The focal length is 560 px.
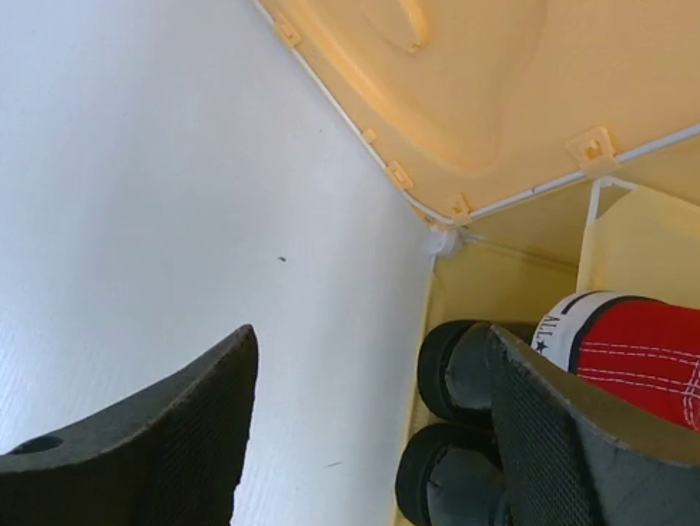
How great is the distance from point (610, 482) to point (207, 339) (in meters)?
0.315

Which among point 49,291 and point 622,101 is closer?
point 622,101

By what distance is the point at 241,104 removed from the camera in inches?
15.06

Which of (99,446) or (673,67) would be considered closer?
(99,446)

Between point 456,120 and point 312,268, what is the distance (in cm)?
13.8

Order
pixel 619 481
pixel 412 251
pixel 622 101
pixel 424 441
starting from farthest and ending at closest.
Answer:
pixel 412 251 > pixel 424 441 > pixel 622 101 > pixel 619 481

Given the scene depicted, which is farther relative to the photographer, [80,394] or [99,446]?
[80,394]

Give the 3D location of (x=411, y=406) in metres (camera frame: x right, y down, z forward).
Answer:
(0.043, 0.101, 0.390)

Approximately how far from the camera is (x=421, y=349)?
39.2 cm

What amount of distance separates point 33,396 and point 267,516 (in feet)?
0.514

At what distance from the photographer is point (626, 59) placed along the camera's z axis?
0.676 ft

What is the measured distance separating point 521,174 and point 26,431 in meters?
0.310

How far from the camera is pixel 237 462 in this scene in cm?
12.4

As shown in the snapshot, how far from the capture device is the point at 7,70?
0.341m

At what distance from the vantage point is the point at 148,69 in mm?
366

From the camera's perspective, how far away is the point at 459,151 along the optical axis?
335 millimetres

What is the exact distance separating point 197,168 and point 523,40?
220 millimetres

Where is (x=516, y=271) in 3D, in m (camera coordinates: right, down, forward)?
(0.130, 0.007, 0.426)

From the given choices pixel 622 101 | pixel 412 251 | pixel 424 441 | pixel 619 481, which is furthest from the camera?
pixel 412 251

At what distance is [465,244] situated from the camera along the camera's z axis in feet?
1.367

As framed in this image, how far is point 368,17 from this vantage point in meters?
0.318

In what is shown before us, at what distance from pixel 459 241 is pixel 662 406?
0.242 m

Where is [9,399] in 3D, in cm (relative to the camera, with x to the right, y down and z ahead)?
(-19.2, 7.7, 32.0)
